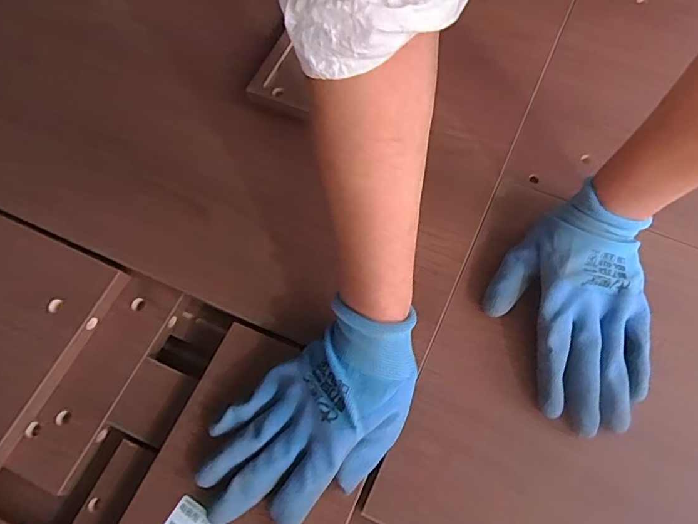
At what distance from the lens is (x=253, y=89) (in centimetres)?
49.9

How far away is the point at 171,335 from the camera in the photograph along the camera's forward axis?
0.47 metres

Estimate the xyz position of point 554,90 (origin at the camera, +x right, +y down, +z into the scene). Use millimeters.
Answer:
(215, -178, 496)

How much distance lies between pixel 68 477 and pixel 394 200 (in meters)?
0.35

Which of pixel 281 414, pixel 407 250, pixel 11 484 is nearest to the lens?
pixel 407 250

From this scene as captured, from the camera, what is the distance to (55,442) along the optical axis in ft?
1.41

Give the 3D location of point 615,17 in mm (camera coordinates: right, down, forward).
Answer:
(298, -273, 527)

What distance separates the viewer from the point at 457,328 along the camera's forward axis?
1.336 feet

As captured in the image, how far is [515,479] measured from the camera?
15.33 inches

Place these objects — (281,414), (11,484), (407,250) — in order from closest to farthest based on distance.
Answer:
(407,250), (281,414), (11,484)

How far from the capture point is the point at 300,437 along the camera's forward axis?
0.36 meters

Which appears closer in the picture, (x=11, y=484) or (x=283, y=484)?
(x=283, y=484)

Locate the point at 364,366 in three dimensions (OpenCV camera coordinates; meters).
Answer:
(0.011, 0.073, 0.346)

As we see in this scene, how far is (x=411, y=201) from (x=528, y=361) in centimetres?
17.1

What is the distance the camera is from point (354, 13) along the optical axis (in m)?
0.24

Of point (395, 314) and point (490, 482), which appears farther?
point (490, 482)

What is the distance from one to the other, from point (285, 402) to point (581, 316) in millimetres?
237

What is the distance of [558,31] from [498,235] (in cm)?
26.5

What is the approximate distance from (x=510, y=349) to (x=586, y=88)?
29.6 centimetres

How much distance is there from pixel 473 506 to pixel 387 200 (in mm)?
251

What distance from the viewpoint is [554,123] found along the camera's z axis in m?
0.48

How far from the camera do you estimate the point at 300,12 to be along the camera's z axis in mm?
255

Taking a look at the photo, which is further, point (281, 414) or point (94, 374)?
point (94, 374)
